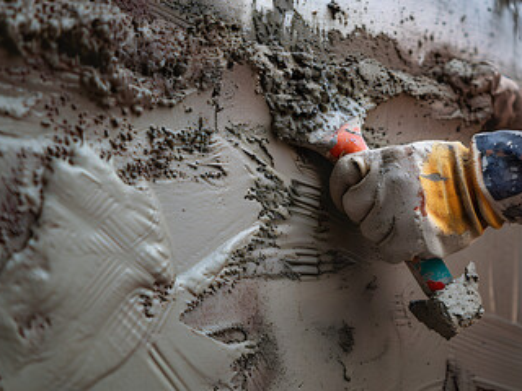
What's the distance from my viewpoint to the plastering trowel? 639 mm.
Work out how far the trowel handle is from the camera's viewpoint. 646 mm.
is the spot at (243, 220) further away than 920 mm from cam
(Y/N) N.
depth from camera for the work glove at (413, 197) 620 mm or so.
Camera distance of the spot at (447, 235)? The camera is 634 mm from the spot at (447, 235).
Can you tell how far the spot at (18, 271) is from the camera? The camera is 513 mm from the spot at (18, 271).
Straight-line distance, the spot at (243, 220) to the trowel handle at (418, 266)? Estimated: 142 mm.
